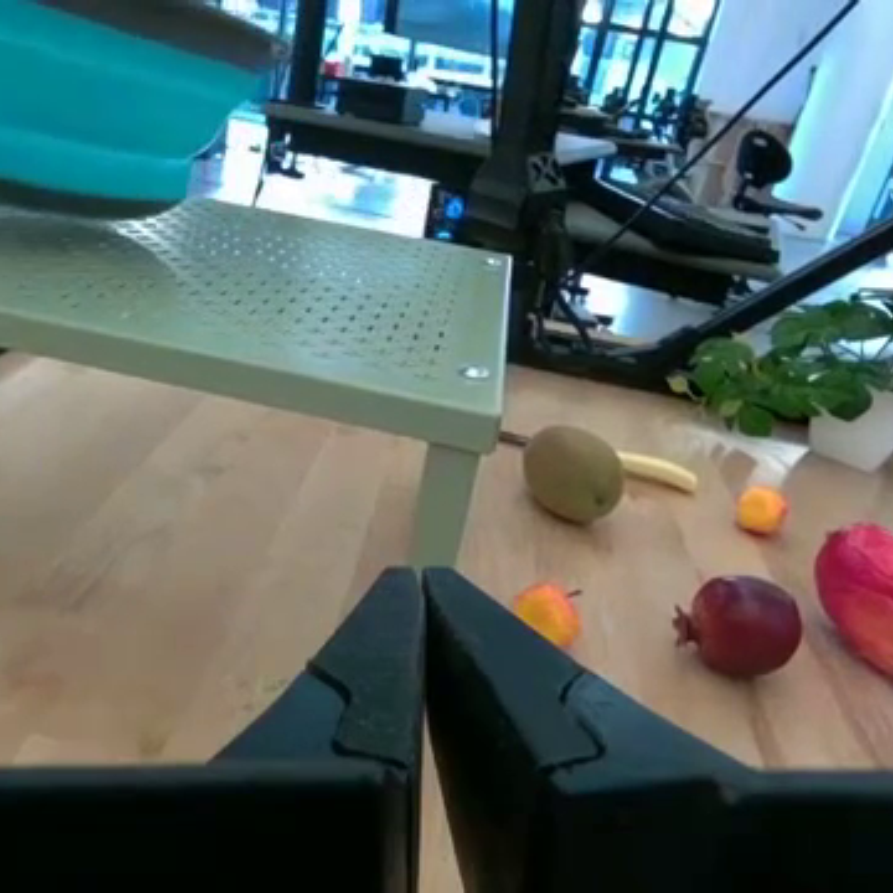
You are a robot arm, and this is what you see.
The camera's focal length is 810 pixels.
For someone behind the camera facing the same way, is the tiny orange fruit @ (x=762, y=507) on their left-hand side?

no

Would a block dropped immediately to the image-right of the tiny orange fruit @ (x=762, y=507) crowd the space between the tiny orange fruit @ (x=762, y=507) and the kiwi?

no

